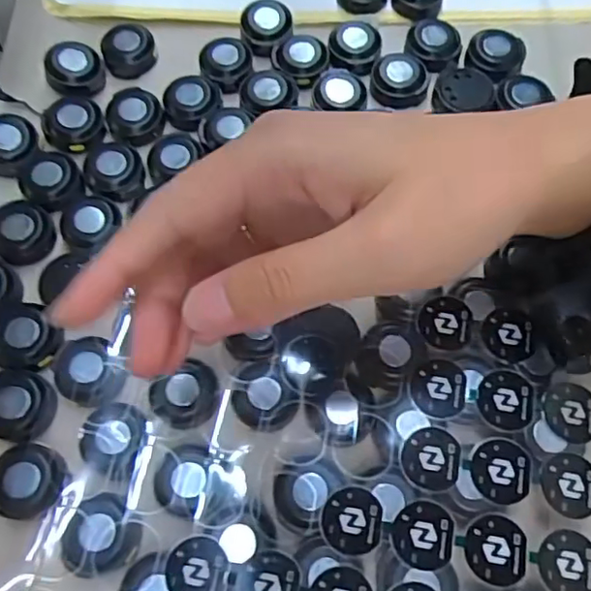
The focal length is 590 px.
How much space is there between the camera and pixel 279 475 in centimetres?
23.7

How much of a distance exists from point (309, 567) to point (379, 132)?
160 mm

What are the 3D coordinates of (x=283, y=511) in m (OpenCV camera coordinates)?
(-0.005, 0.084, 0.232)

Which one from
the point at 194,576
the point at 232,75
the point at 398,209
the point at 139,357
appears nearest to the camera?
the point at 398,209

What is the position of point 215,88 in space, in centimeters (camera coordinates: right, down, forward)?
(-4.3, -11.0, 31.7)

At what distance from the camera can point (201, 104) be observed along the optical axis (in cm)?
30.8

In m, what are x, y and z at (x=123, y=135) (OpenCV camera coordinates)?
(-0.088, -0.082, 0.303)

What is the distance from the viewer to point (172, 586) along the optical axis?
222mm

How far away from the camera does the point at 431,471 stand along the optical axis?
235 millimetres

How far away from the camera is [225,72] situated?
1.040 ft

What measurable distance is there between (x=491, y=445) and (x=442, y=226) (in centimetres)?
11.7

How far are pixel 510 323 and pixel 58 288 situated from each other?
0.202 meters

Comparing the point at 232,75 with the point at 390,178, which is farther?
the point at 232,75

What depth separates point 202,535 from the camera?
22.8 cm

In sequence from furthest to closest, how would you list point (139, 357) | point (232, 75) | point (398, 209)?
point (232, 75), point (139, 357), point (398, 209)

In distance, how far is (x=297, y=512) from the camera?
9.14 inches

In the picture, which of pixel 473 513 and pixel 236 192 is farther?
pixel 473 513

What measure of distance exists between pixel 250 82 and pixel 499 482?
0.228 meters

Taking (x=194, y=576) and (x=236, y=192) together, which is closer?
(x=236, y=192)

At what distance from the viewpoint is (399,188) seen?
6.32 inches

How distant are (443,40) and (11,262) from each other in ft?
0.815

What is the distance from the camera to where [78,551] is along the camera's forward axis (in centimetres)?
22.9
